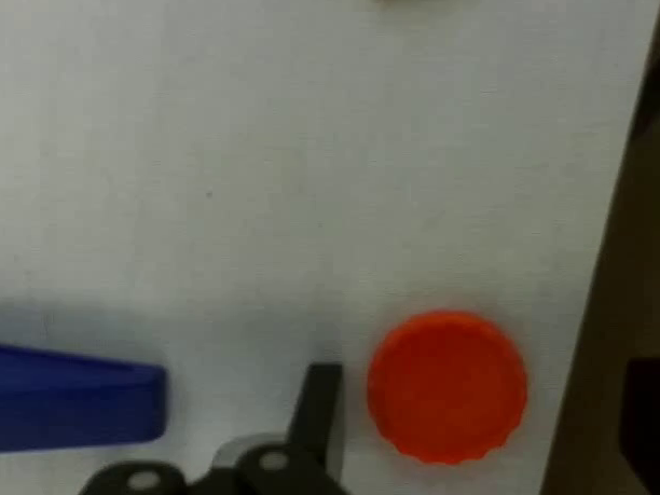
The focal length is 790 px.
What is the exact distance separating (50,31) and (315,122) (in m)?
0.050

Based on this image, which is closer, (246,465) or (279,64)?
(246,465)

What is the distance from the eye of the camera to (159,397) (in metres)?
0.160

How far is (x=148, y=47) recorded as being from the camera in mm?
146

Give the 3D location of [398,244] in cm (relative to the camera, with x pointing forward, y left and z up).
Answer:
(15.2, -1.3, 0.0)

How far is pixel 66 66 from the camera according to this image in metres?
0.148

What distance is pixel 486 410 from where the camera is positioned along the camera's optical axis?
0.154m

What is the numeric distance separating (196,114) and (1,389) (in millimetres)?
63

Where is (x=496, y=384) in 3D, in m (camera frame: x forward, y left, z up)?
(0.152, -0.033, -0.027)

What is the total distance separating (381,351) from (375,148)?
40 mm

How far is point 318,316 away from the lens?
15.7cm

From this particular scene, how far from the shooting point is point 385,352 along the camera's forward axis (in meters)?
0.154

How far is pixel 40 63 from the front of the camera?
0.148 m

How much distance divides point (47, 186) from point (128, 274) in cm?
2.2

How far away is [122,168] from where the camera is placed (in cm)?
15.2

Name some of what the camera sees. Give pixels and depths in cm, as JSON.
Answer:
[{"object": "white counter", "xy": [115, 178], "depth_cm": 15.3}]

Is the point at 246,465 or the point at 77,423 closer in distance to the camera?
the point at 246,465
